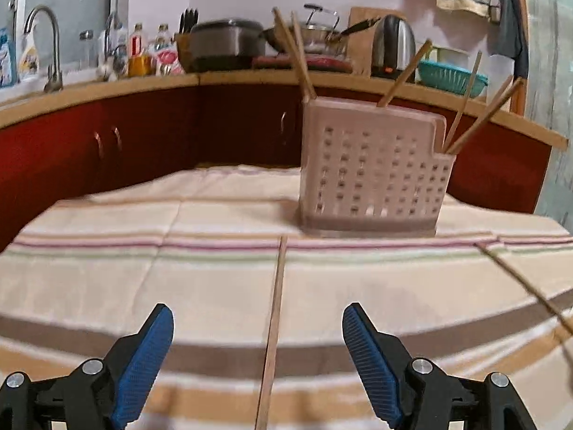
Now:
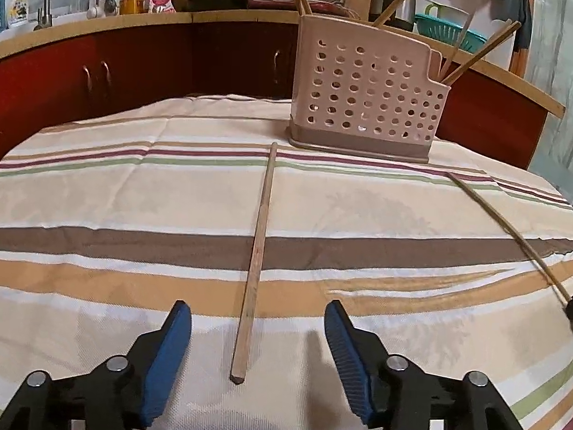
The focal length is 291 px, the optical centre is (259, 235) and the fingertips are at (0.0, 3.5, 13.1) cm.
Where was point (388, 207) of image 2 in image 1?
[395, 298]
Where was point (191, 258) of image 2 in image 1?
[206, 368]
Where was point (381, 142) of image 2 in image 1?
[389, 223]
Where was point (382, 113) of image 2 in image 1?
[389, 194]
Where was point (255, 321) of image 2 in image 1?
[268, 428]
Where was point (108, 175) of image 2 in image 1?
[124, 272]
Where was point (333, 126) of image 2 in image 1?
[341, 213]
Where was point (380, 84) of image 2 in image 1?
[386, 166]
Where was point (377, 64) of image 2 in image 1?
[383, 146]
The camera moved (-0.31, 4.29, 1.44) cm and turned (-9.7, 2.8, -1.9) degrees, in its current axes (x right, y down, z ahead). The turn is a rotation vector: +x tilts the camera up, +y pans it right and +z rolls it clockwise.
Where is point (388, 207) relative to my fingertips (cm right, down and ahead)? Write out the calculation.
Same point in image 1: (395, 298)
Lens distortion: too large to triangulate
Estimated depth ≈ 23.1 cm
Right of the camera ≈ 11.1 cm
Down from the camera ≈ -2.4 cm
Offset = (right, down, depth) − fingertips = (11.1, -2.4, 23.1) − (0.0, 3.5, 13.1) = (11.1, -5.9, 10.0) cm
Would closing now pinch that exact spot? no
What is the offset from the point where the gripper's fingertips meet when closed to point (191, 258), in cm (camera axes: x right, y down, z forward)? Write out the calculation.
Same point in image 1: (206, 368)
Lens distortion: too large to triangulate
Estimated depth ≈ 17.2 cm
Right of the camera = (x − centre x) × depth / focal length = (191 − 259) × 17.2 / 291 = -4.0 cm
Down from the camera = (y − centre y) × depth / focal length = (258 − 235) × 17.2 / 291 = 1.4 cm
Offset = (right, down, depth) − fingertips = (-4.0, 1.4, 17.2) − (0.0, 3.5, 13.1) = (-4.0, -2.1, 4.1) cm
Would closing now pinch that exact spot? no
